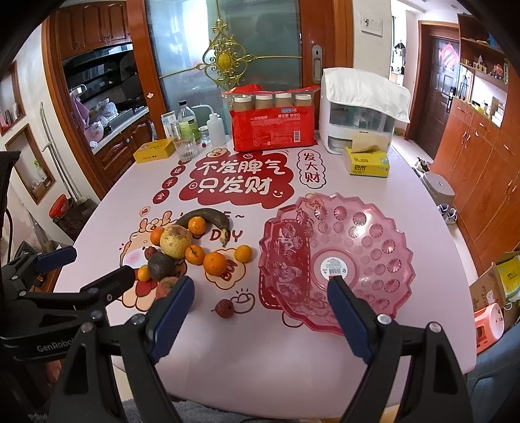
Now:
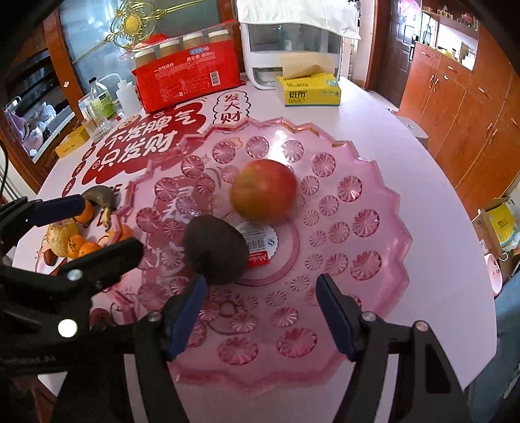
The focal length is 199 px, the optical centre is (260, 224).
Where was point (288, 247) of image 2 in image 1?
[353, 274]
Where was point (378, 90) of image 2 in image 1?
[416, 140]
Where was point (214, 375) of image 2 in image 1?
[328, 326]
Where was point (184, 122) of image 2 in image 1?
[275, 171]
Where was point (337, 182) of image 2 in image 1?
[382, 241]
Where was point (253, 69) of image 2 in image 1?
[329, 137]
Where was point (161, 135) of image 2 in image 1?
[257, 178]
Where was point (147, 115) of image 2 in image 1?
[236, 152]
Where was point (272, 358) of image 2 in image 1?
hidden
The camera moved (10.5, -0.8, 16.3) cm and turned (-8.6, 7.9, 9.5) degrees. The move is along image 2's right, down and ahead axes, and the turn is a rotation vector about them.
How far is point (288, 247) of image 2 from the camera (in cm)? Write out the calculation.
Match in image 1: (353, 274)
Lens distortion: too large to triangulate
Estimated depth: about 20.8 cm
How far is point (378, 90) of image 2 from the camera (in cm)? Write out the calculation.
Match in image 1: (416, 140)
Lens distortion: too large to triangulate
Estimated depth: about 214.8 cm
